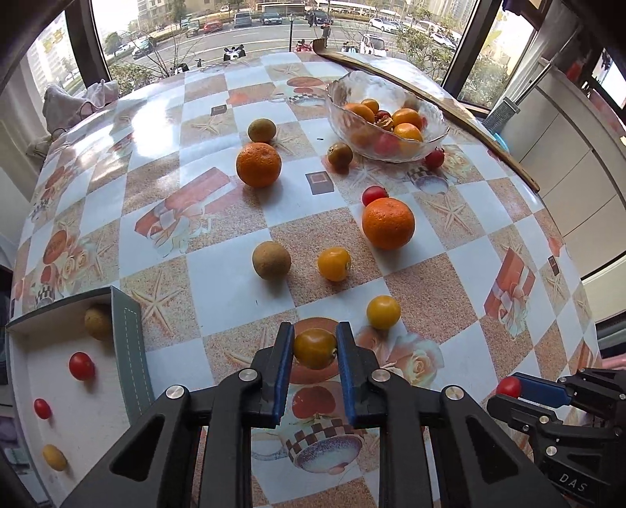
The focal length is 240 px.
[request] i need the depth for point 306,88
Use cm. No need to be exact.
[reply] 27 cm
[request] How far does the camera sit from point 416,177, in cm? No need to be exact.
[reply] 21 cm
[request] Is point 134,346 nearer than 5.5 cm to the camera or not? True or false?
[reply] false
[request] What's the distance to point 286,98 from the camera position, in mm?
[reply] 251 mm
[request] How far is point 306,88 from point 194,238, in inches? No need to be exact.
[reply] 10 in
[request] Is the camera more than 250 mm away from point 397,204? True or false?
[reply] false
